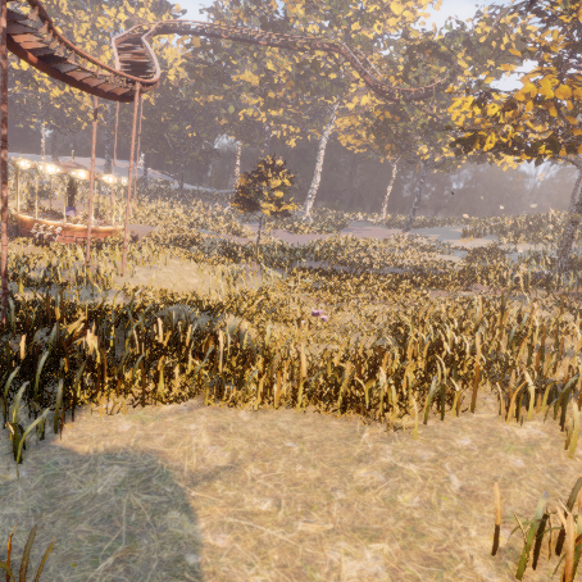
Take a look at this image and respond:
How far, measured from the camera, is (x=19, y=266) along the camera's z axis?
19.8 metres

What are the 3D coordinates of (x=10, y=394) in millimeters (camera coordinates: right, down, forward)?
(-5701, 2110, 7794)

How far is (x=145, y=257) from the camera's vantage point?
2485 cm

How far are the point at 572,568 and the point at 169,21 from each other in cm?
5142

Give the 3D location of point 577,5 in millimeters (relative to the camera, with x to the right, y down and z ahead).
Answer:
(12659, -12573, 20411)

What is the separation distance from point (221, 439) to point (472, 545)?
173 inches

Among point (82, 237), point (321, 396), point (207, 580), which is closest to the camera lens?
point (207, 580)

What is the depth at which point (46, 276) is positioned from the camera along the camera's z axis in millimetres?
18741

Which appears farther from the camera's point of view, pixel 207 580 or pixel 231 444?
pixel 231 444

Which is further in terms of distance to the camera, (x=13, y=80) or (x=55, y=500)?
(x=13, y=80)

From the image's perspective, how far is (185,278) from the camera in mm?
23175

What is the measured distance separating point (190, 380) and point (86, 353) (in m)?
2.70

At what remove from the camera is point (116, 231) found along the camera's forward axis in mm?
32128

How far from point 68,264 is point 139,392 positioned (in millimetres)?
16265

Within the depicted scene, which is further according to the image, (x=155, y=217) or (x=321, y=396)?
(x=155, y=217)

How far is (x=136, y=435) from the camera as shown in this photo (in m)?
7.32

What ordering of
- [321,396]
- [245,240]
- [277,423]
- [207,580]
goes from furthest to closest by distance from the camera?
[245,240]
[321,396]
[277,423]
[207,580]

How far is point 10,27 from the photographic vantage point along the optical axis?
12261 millimetres

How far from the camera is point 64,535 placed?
4965mm

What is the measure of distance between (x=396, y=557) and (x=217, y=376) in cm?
624

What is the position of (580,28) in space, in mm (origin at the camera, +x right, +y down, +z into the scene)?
(11555, -10443, 18392)

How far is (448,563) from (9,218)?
35.9m

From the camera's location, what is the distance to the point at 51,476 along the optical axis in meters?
5.93
